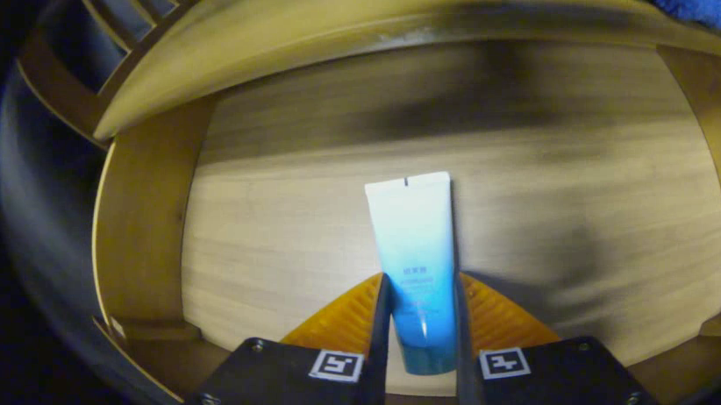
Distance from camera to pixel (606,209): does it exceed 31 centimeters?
no
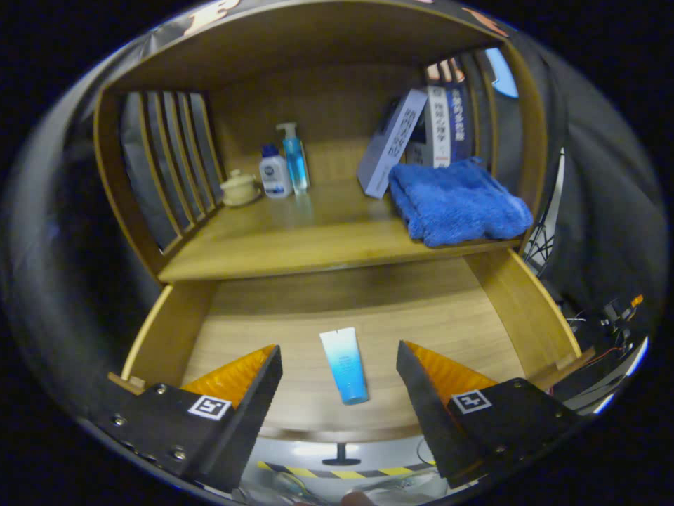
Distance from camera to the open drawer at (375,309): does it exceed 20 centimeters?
yes
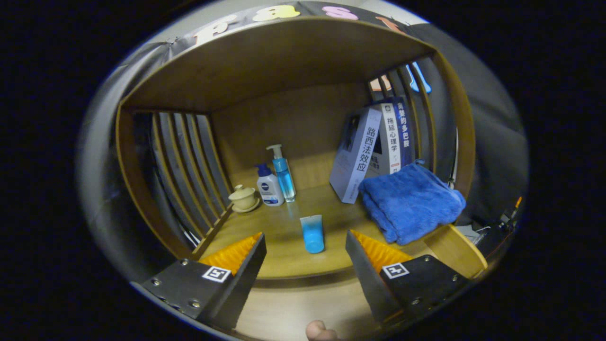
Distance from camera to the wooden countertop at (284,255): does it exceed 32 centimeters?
no
